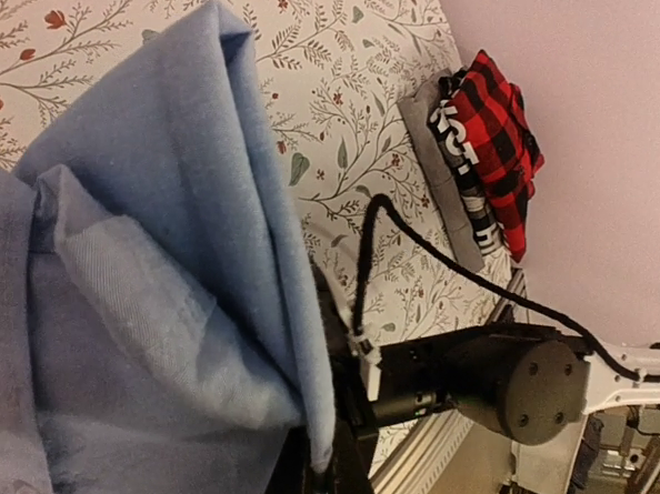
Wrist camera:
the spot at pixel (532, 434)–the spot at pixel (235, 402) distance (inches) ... 6
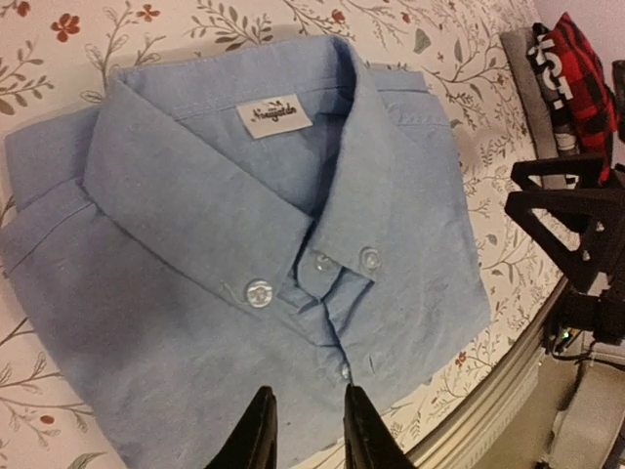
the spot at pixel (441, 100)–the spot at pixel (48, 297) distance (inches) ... 12
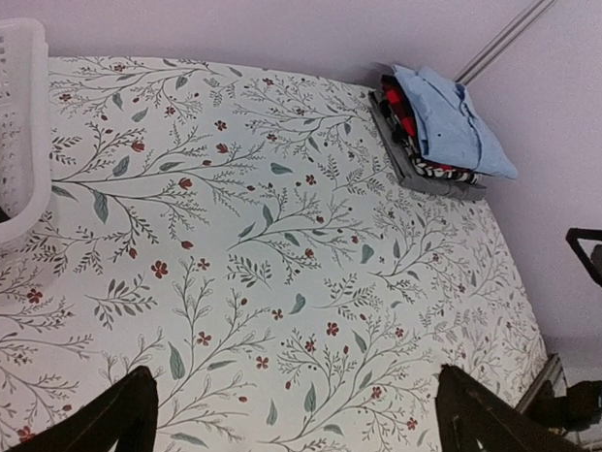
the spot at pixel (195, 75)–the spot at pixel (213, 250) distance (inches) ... 11
